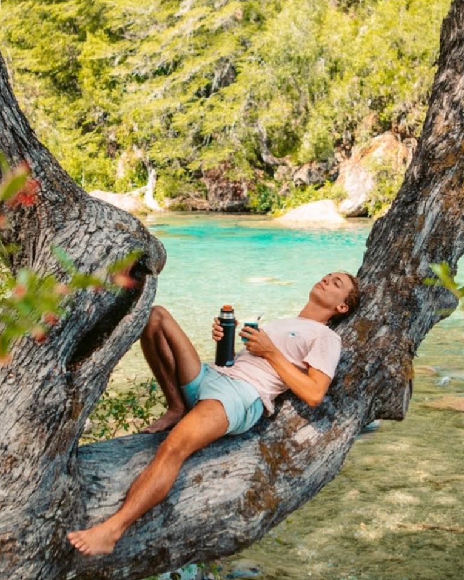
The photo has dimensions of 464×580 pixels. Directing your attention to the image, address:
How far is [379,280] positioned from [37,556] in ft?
7.06

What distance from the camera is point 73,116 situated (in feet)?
132

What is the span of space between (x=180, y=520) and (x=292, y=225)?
24.9 metres

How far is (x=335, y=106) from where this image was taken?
103 feet

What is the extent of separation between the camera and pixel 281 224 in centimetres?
2844

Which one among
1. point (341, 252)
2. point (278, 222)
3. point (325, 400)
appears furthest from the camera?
point (278, 222)

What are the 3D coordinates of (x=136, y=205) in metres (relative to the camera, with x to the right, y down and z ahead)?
(-3.61, -3.19, 33.42)

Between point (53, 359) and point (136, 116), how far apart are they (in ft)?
111

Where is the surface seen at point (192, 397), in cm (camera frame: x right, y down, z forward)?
(-17, 48, 389)

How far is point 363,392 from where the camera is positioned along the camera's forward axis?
407cm

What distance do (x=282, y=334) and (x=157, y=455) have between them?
1124 mm

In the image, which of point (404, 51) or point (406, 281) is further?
point (404, 51)

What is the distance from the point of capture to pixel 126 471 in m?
3.43

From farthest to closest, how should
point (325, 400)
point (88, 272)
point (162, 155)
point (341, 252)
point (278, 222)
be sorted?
point (162, 155)
point (278, 222)
point (341, 252)
point (325, 400)
point (88, 272)

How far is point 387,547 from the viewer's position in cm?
580

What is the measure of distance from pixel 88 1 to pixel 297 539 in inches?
1512

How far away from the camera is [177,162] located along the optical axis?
3533 cm

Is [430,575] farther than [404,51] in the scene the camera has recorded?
No

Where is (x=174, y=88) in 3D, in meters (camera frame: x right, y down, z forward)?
(-2.34, -8.28, 36.12)

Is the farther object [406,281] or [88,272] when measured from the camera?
[406,281]

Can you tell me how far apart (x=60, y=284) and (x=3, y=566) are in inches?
46.5

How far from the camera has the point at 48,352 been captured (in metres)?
3.14

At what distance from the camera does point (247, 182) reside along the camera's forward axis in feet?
111
